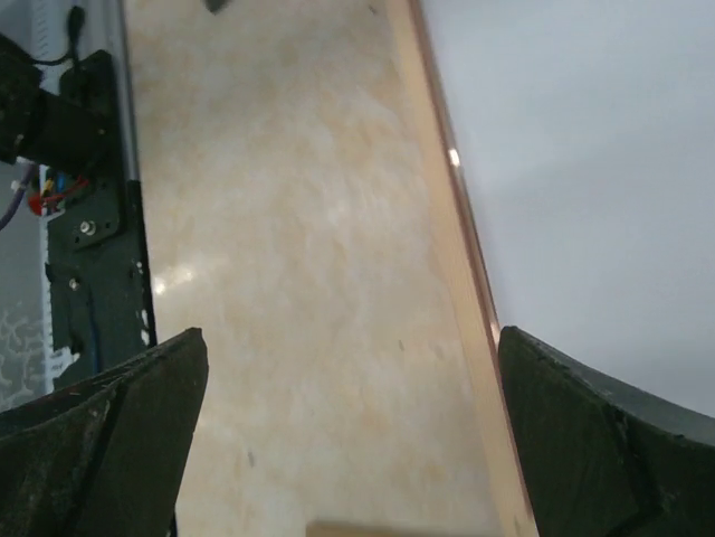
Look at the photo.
[INFO] additional distance the spot at pixel (380,64) beyond the spot at pixel (594,105): 7 centimetres.
[INFO] additional distance the spot at pixel (297,130) beyond the spot at pixel (575,422): 28 centimetres.
[INFO] additional distance the spot at pixel (3,401) beyond the spot at pixel (294,398): 13 centimetres.
[INFO] the spot at pixel (344,293) range from camera: 33 centimetres.
[INFO] the spot at pixel (297,130) to the spot at pixel (575,422) straight line: 32 centimetres.
